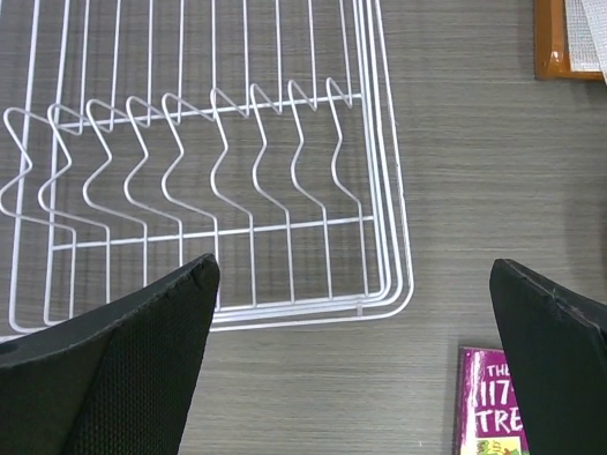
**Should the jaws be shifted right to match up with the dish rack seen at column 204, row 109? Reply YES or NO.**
NO

